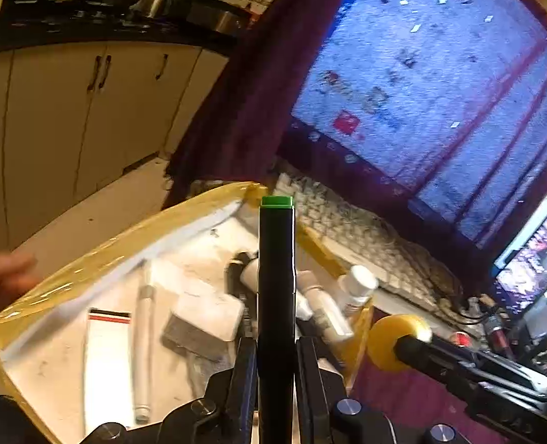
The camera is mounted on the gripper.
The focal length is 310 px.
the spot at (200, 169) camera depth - 358 mm.
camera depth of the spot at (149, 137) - 1480 mm.
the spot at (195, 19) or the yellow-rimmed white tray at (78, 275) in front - The yellow-rimmed white tray at (78, 275).
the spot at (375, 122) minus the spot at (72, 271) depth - 247 mm.
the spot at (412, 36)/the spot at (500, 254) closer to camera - The spot at (412, 36).
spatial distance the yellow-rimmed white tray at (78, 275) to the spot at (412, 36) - 430 mm.
